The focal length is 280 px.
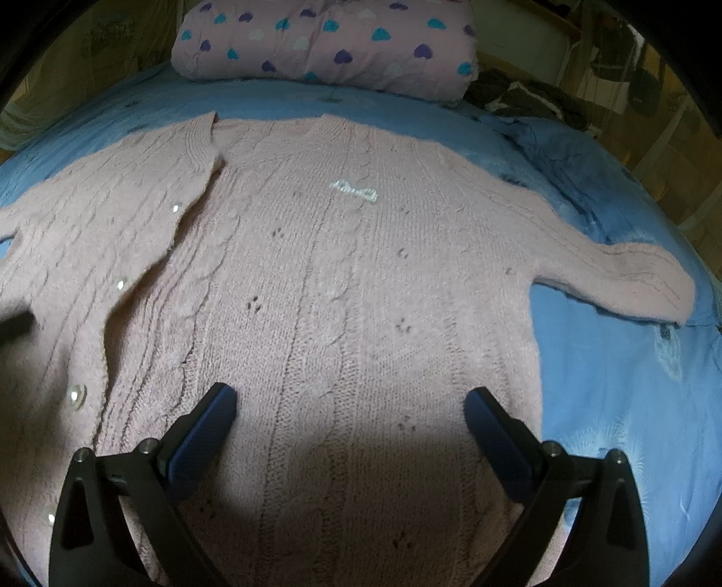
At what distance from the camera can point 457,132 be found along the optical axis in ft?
1.27

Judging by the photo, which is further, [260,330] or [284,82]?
[284,82]

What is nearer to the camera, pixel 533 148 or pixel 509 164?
pixel 509 164

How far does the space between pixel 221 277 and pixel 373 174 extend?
15.0 cm

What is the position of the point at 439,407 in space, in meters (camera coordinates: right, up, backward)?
(0.040, -0.044, -0.112)

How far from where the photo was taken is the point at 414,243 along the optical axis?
0.17 m

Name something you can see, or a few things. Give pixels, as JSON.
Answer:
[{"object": "blue bedsheet", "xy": [609, 383]}, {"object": "pink cable-knit cardigan", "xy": [343, 280]}]

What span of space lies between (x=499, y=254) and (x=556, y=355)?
3.27 inches

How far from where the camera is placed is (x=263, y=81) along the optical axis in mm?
487

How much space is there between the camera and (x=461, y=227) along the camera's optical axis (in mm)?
191

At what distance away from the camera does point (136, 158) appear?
0.20 metres

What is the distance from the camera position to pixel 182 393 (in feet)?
0.32

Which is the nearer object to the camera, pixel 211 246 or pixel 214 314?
pixel 214 314

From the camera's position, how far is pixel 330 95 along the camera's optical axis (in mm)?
449

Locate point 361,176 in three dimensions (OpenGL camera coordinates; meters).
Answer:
(0.010, 0.105, -0.206)

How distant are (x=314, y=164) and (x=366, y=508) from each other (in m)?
0.23

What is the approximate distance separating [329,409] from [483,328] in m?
0.09

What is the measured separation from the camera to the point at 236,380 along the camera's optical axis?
105 mm
